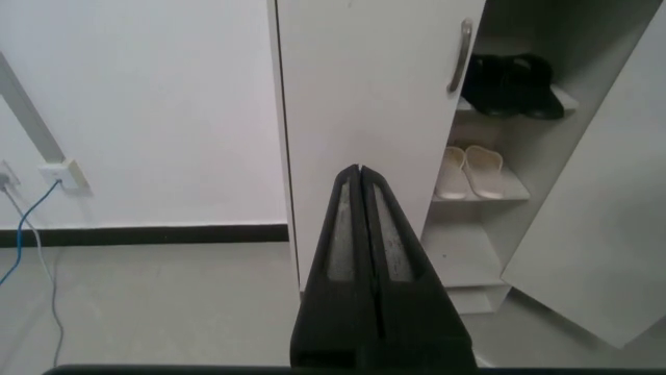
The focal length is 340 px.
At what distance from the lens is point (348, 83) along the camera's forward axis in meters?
0.471

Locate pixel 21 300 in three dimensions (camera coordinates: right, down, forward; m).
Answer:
(-0.857, 0.299, 0.948)

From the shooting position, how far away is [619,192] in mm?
584

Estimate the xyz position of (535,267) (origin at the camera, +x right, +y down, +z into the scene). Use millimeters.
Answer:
(454, 168, 766)

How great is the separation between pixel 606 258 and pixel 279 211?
2.525 ft

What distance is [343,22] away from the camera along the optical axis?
41.9 centimetres

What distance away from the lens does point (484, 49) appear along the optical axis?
0.750m

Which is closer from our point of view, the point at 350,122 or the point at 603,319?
the point at 350,122

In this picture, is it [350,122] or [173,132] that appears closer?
[350,122]

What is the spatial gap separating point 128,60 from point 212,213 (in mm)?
453

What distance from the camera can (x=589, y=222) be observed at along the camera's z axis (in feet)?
2.104

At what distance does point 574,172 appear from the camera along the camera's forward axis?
607mm

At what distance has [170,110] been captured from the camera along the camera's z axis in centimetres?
79.7

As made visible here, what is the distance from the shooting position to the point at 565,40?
638 mm

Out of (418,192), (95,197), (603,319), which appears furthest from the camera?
(95,197)

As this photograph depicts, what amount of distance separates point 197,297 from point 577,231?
92.6 centimetres

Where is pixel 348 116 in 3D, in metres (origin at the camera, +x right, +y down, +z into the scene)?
(0.023, -0.111, 0.503)

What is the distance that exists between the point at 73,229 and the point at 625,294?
1.391 meters

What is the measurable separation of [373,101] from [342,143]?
8.0 centimetres

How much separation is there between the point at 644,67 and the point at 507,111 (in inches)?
7.00

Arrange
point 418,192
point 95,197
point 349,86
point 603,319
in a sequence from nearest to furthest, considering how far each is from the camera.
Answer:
point 349,86, point 418,192, point 603,319, point 95,197

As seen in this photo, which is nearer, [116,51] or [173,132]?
[116,51]

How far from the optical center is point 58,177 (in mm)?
876
